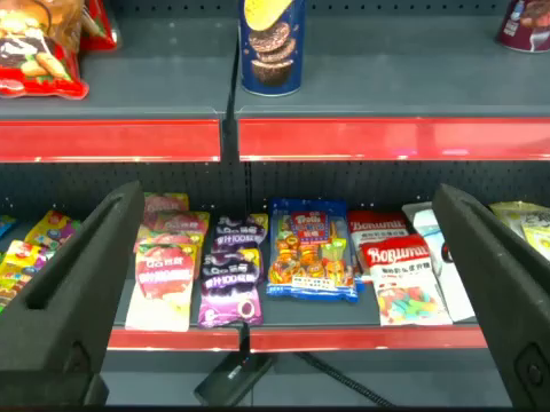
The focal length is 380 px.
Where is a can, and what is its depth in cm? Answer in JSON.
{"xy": [272, 17], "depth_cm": 32.9}
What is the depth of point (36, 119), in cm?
36.3
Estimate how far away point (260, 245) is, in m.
0.749
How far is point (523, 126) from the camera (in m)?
0.352
